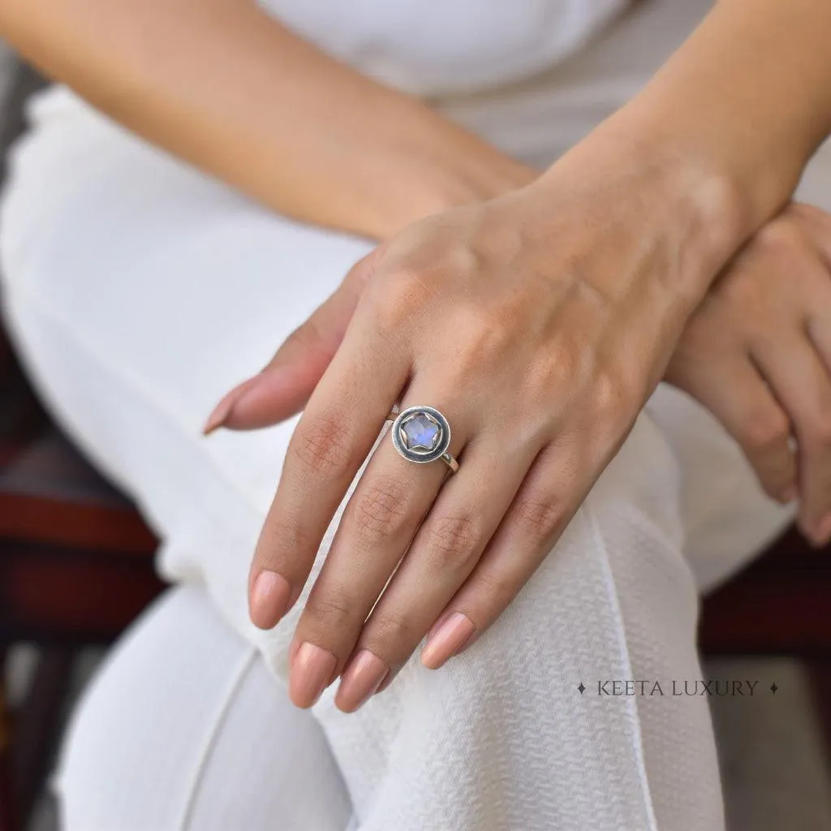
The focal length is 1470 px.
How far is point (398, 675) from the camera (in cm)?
35.9
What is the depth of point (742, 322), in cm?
40.3
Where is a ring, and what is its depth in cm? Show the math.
Position in the image: (422, 436)
Edges: (391, 411), (458, 465)
Size in the image = sqrt((458 - 391)**2 + (465 - 411)**2) = 86 px
Real size ~ 2.0 cm
Depth = focal length * real size / size in the image = 1470 * 2.0 / 86 = 34.2 cm
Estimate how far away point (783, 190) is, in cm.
41.8
